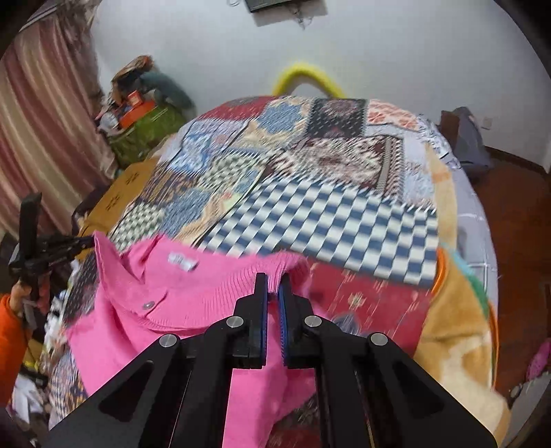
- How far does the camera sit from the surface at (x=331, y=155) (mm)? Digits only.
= 358
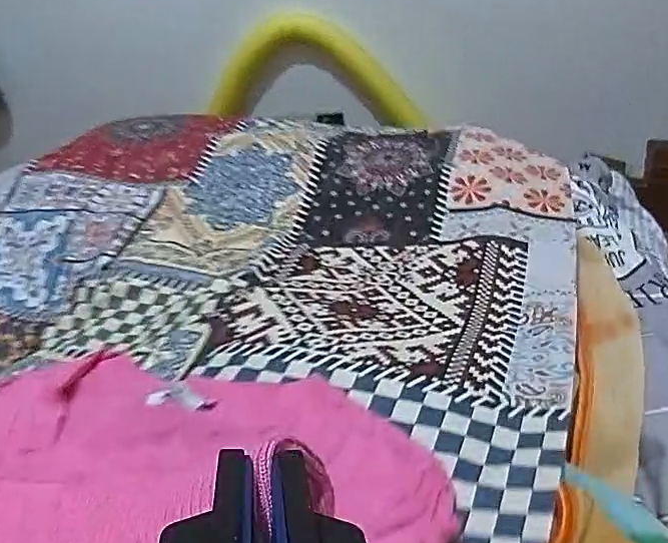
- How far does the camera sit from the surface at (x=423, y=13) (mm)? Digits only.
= 1297
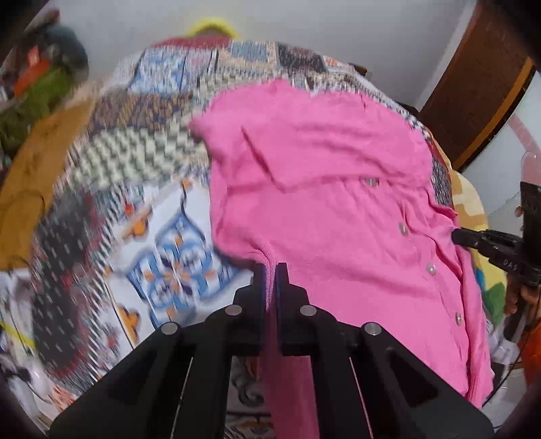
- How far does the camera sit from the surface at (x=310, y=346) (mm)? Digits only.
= 65
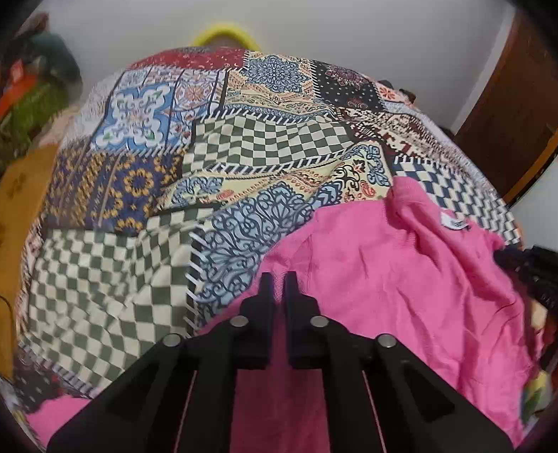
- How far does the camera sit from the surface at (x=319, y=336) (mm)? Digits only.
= 74
